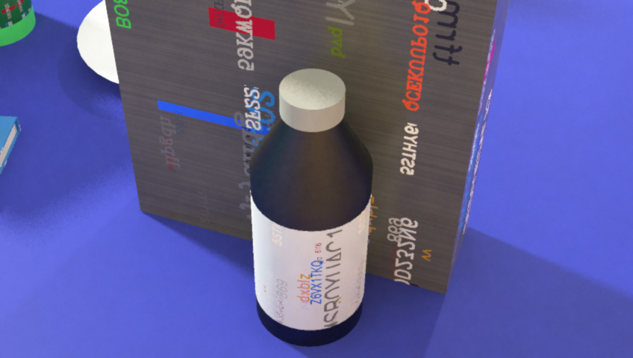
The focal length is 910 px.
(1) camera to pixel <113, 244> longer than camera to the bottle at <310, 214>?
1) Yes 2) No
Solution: 1
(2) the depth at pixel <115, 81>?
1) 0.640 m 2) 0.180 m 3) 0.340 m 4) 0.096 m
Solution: 1
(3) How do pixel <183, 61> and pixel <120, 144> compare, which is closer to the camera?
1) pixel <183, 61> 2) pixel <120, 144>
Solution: 1
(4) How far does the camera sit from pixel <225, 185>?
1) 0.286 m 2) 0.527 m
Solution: 2
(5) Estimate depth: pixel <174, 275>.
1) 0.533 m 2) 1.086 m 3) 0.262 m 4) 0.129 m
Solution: 1
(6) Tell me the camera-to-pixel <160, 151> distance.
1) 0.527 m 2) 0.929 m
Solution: 1
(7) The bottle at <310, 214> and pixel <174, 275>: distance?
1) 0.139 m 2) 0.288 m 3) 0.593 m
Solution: 1
